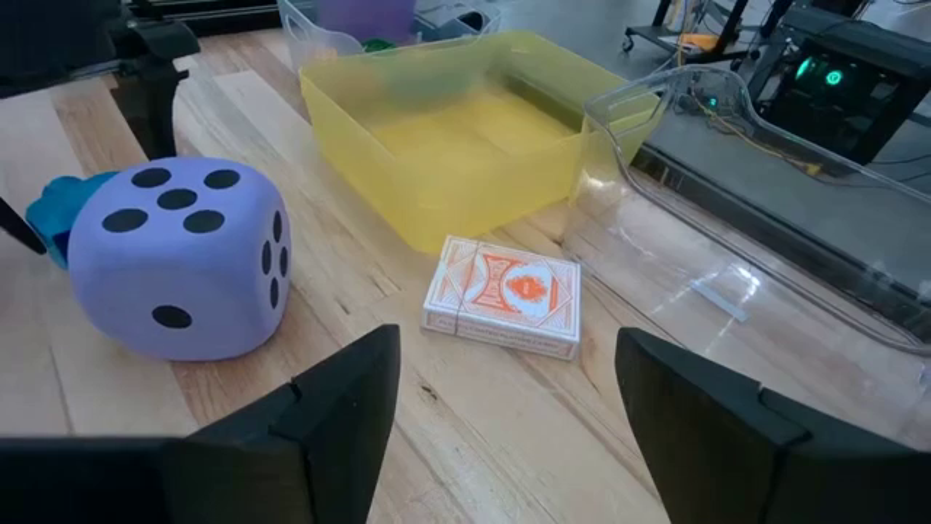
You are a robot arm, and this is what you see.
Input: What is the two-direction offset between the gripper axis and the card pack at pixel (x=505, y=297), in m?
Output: The sideways and vertical offset from the gripper's axis to the card pack at pixel (x=505, y=297) is 0.013m right and 0.064m down.
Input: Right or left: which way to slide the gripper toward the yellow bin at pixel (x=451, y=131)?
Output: In this image, the yellow bin at pixel (x=451, y=131) sits on the gripper's left.
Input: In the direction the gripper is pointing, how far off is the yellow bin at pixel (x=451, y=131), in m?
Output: Depth-wise, along the approach, the yellow bin at pixel (x=451, y=131) lies in front of the fingers by 0.374m.
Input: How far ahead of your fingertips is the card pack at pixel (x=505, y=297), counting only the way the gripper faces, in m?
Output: In the pointing direction, the distance still to close between the jaws and the card pack at pixel (x=505, y=297) is 0.163m.
